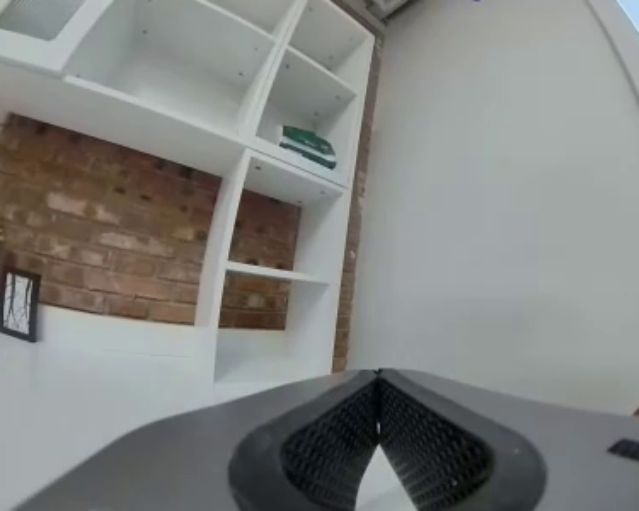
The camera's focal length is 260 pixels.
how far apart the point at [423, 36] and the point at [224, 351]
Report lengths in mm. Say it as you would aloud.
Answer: one thousand six hundred thirty-six millimetres
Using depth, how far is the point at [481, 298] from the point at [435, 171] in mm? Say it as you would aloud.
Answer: four hundred eighty-seven millimetres
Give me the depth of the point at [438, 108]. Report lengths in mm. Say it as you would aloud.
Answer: eight hundred fifty-nine millimetres
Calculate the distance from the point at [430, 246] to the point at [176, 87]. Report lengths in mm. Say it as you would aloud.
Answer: nine hundred fifty-eight millimetres
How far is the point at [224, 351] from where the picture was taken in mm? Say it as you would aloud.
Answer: seven hundred twenty-one millimetres
